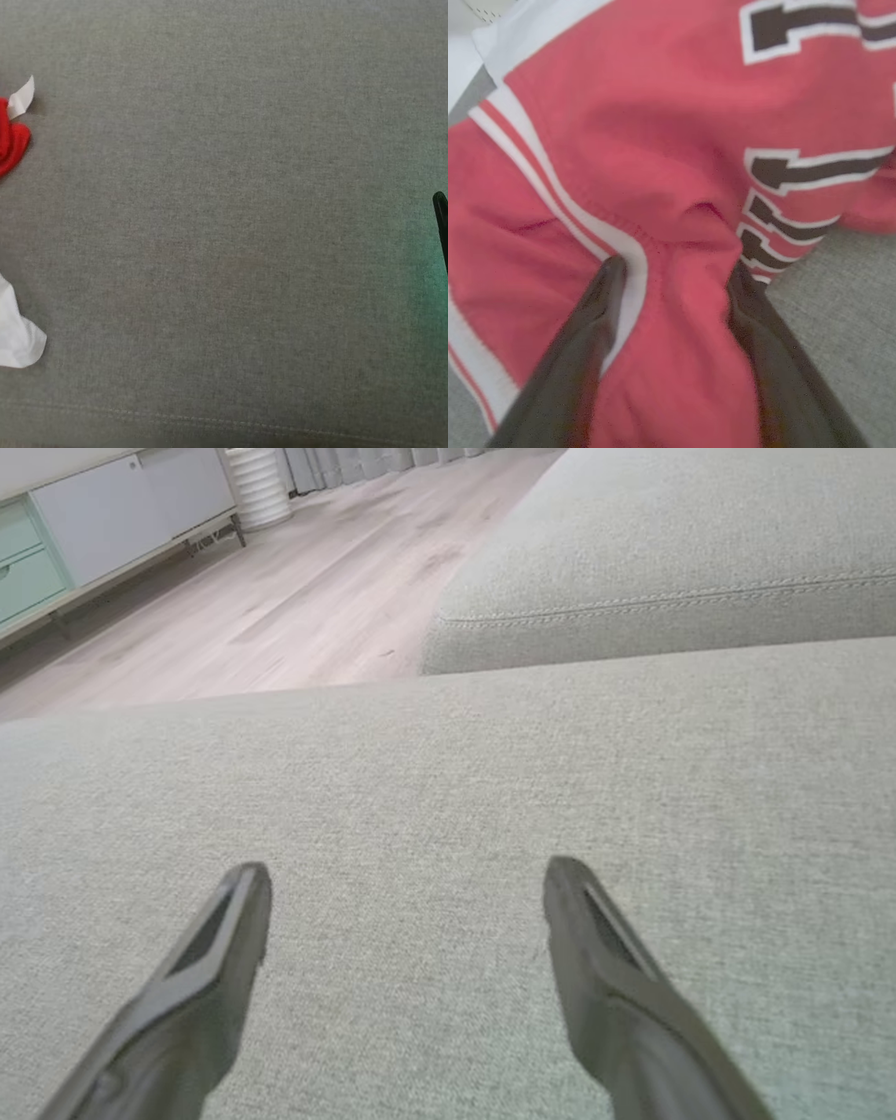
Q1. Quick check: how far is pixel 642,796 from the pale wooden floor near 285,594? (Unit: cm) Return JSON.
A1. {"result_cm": 211.0}

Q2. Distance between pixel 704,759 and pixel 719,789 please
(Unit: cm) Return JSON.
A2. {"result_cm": 1.9}

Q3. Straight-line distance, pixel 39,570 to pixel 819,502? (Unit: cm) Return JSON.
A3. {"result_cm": 232.8}

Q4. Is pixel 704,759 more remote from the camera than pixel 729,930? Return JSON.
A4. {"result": true}

